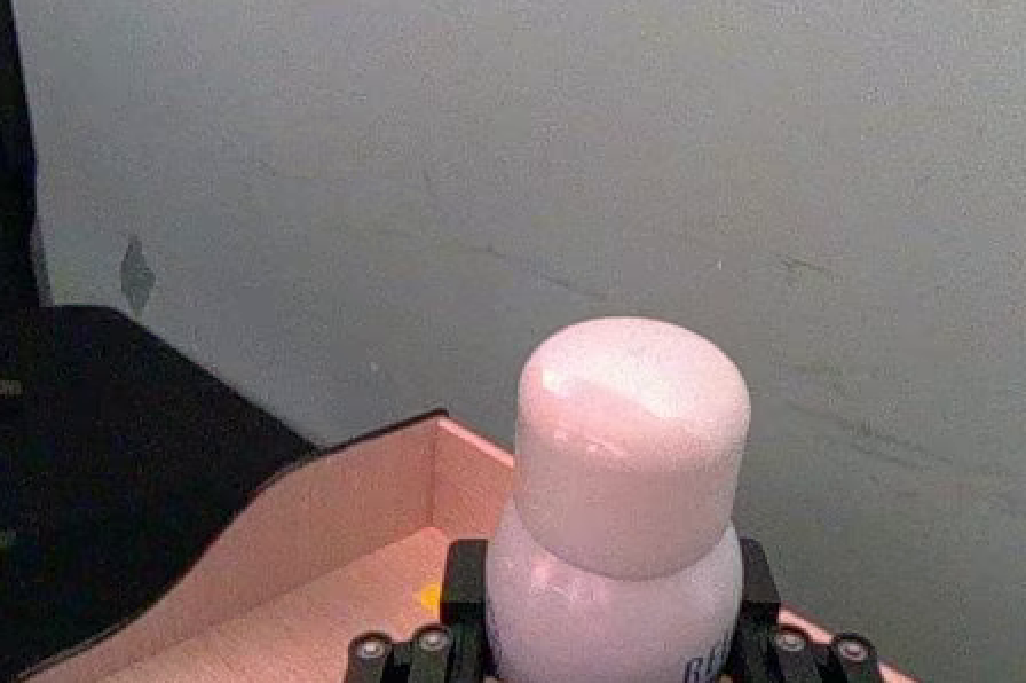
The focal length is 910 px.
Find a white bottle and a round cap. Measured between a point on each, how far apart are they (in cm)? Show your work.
White bottle: pixel (617, 551), depth ≈ 12.4 cm
Round cap: pixel (630, 404), depth ≈ 12.1 cm
Offset in the image plane ≈ 2.1 cm
Depth offset = 12.4 - 12.1 = 0.3 cm
Straight-line distance = √(offset in the image plane² + depth offset²) = √(2.1² + 0.3²) = 2.1 cm
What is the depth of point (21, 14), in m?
0.876
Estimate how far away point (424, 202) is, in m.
0.523
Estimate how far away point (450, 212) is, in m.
0.511
